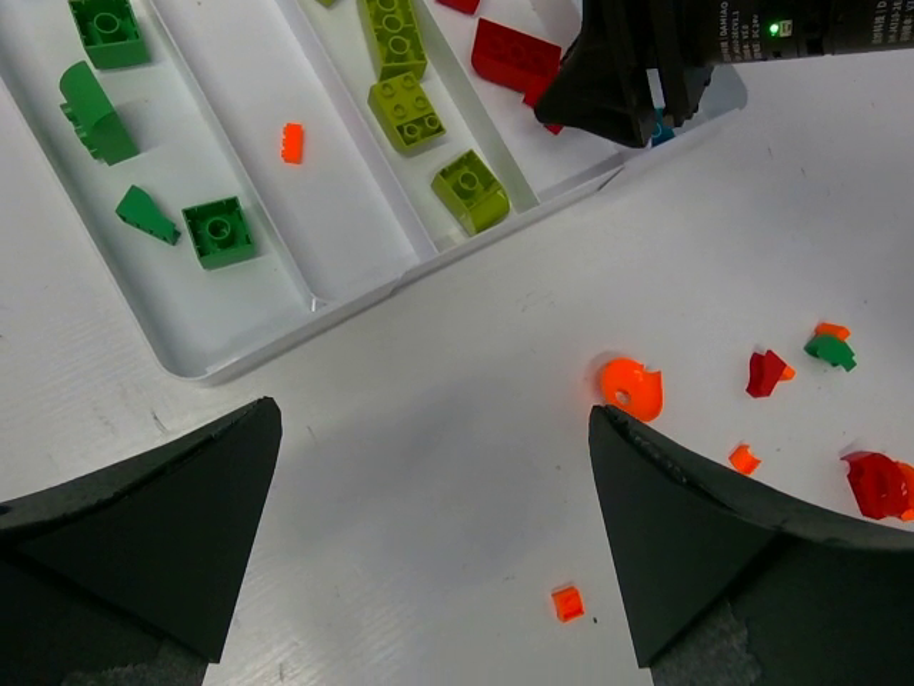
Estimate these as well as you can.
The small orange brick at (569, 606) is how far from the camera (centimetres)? 35.6 centimeters
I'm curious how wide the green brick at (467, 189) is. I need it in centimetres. 5.0 centimeters
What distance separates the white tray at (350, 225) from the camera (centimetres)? 36.2 centimeters
